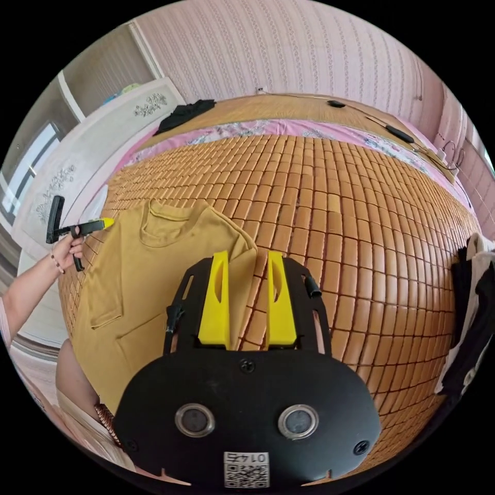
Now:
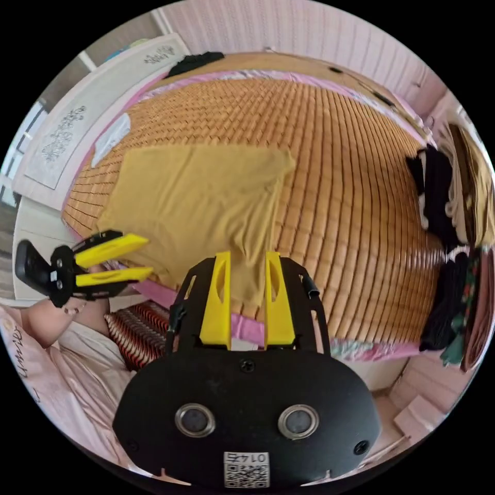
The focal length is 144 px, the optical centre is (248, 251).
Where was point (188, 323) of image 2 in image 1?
on the gripper
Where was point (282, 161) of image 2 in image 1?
hidden
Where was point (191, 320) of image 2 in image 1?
on the gripper
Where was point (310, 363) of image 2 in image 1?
on the gripper
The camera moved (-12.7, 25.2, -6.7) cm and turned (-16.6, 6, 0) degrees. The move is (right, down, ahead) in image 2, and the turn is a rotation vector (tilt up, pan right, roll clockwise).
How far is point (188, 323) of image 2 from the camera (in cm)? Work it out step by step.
Same point in image 1: it moves with the camera, so can't triangulate
Depth ≈ 6.3 cm
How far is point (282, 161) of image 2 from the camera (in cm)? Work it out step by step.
Same point in image 1: hidden, so can't triangulate
Depth ≈ 22.4 cm
